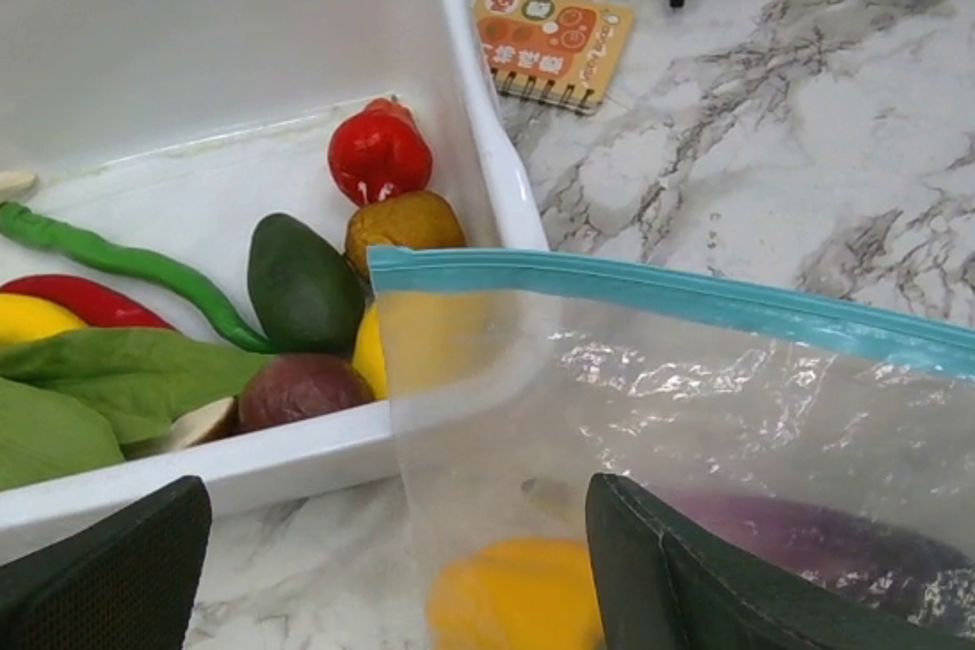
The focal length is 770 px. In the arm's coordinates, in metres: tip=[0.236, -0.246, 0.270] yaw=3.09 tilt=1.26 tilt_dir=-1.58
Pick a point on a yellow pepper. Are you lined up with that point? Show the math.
Yellow pepper: pixel (513, 611)
Where the gripper would land if lowered vertically: (465, 592)
Offset right in the image: about 0.018 m
Offset up in the image: about -0.008 m
Image right, in the arm's axes = (cos(yaw), sin(yaw)) = (cos(3.09), sin(3.09)) = (-0.999, 0.052)
Image up, in the arm's axes = (-sin(yaw), cos(yaw)) = (-0.052, -0.999)
Move = offset right * image right + offset up * image up = 0.018 * (-0.999, 0.052) + (-0.008) * (-0.052, -0.999) = (-0.018, 0.009) m
Target = tip + move = (0.236, -0.246) + (-0.018, 0.009) = (0.218, -0.237) m
Length of the move = sqrt((-0.018)^2 + 0.009^2) = 0.02012 m
Lined up (within 0.02 m)? 0.02012 >= 0.02, so no
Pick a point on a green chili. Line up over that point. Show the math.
Green chili: pixel (36, 232)
Where the gripper would land if lowered vertically: (465, 592)
Offset right in the image: about -0.275 m
Offset up in the image: about 0.238 m
Image right, in the arm's axes = (cos(yaw), sin(yaw)) = (cos(3.09), sin(3.09)) = (-0.999, 0.052)
Image up, in the arm's axes = (-sin(yaw), cos(yaw)) = (-0.052, -0.999)
Move = offset right * image right + offset up * image up = -0.275 * (-0.999, 0.052) + 0.238 * (-0.052, -0.999) = (0.262, -0.252) m
Target = tip + move = (0.236, -0.246) + (0.262, -0.252) = (0.498, -0.498) m
Length of the move = sqrt(0.262^2 + (-0.252)^2) = 0.364 m
Lined up before the move (within 0.02 m)? 0.364 >= 0.02, so no
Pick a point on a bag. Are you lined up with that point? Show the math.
Bag: pixel (853, 438)
Where the gripper would land if lowered vertically: (465, 592)
Offset right in the image: about 0.124 m
Offset up in the image: about 0.034 m
Image right, in the arm's axes = (cos(yaw), sin(yaw)) = (cos(3.09), sin(3.09)) = (-0.999, 0.052)
Image up, in the arm's axes = (-sin(yaw), cos(yaw)) = (-0.052, -0.999)
Move = offset right * image right + offset up * image up = 0.124 * (-0.999, 0.052) + 0.034 * (-0.052, -0.999) = (-0.126, -0.028) m
Target = tip + move = (0.236, -0.246) + (-0.126, -0.028) = (0.110, -0.274) m
Length of the move = sqrt((-0.126)^2 + (-0.028)^2) = 0.129 m
Lined up (within 0.02 m)? 0.129 >= 0.02, so no
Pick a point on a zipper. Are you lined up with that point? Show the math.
Zipper: pixel (844, 326)
Where the gripper would land if lowered vertically: (465, 592)
Offset right in the image: about 0.116 m
Offset up in the image: about 0.059 m
Image right, in the arm's axes = (cos(yaw), sin(yaw)) = (cos(3.09), sin(3.09)) = (-0.999, 0.052)
Image up, in the arm's axes = (-sin(yaw), cos(yaw)) = (-0.052, -0.999)
Move = offset right * image right + offset up * image up = 0.116 * (-0.999, 0.052) + 0.059 * (-0.052, -0.999) = (-0.119, -0.053) m
Target = tip + move = (0.236, -0.246) + (-0.119, -0.053) = (0.117, -0.299) m
Length of the move = sqrt((-0.119)^2 + (-0.053)^2) = 0.130 m
Lined up (within 0.02 m)? 0.130 >= 0.02, so no
